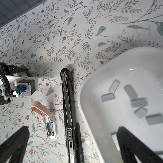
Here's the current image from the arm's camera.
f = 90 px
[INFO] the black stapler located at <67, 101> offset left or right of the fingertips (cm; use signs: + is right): -1.3
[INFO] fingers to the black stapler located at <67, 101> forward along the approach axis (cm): 12.1
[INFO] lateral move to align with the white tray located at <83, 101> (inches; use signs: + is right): +0.9
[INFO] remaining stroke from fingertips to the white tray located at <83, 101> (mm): 83
